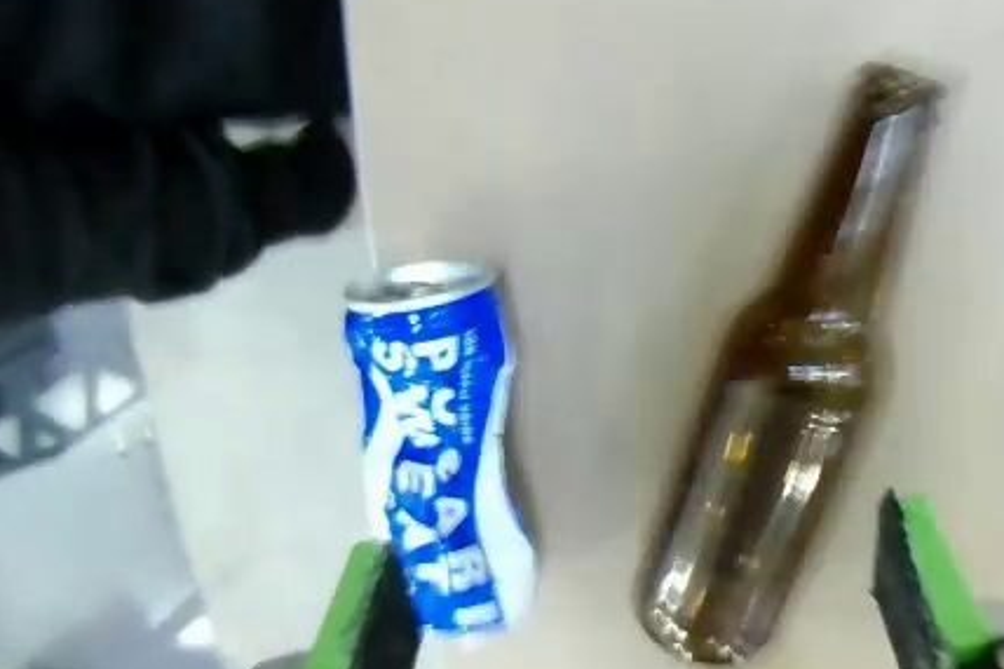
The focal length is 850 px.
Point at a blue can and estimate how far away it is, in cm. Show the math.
Position in the image: (439, 477)
Edges: (419, 264), (466, 635)
Apparent size = √((466 - 419)² + (635 - 264)²) = 374 px
Actual size ≈ 13.3 cm
Distance from the camera = focal length · actual size / apparent size = 850 · 13.3 / 374 = 30.2 cm
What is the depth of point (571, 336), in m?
0.298
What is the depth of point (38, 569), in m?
1.754
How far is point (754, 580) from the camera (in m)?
0.253
